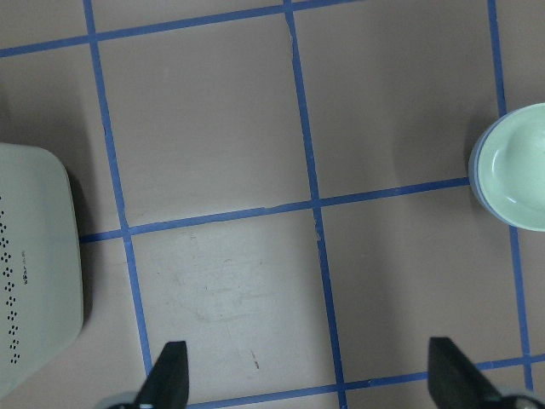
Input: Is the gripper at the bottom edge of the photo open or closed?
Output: The gripper is open.
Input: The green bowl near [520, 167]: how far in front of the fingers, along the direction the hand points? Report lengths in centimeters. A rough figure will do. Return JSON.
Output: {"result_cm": 32}
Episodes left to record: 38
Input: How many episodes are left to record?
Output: There are 38 episodes left to record.
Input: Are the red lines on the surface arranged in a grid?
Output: Yes, but the lines are blue.
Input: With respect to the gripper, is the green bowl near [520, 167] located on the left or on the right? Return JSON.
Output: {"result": "right"}
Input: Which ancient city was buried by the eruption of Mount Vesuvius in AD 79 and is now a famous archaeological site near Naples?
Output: The city was Pompeii.
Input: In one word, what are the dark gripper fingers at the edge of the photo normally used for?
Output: Grasping
